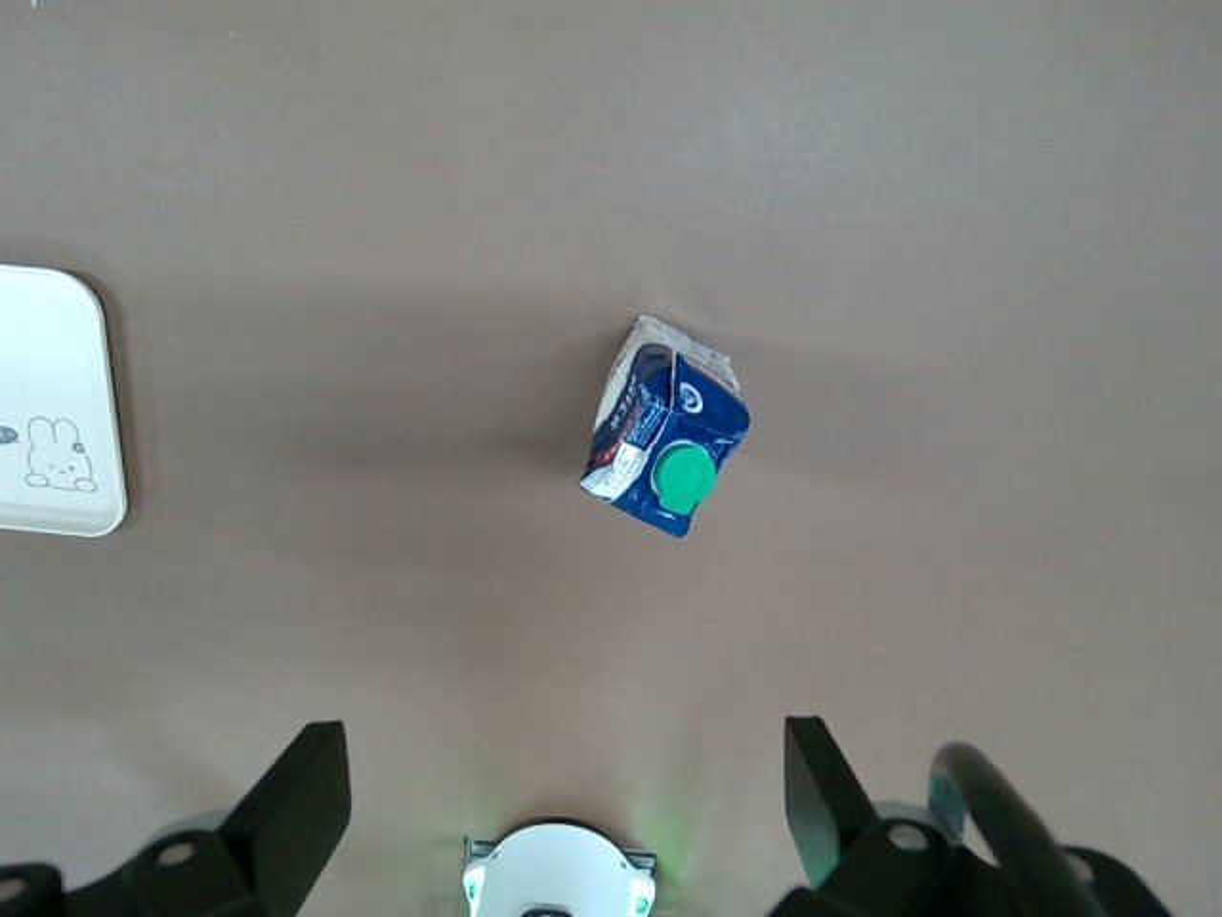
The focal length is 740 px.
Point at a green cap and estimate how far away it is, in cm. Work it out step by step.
Pixel: (684, 472)
Opposite edges: (684, 444), (684, 512)
Span in pixels = 512 - 444 = 68 px
True span ≈ 3.5 cm
Depth = focal length · true span / span in pixels = 740 · 3.5 / 68 = 38.1 cm
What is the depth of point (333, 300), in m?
0.561
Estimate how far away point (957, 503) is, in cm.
59.1
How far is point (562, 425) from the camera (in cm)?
58.4
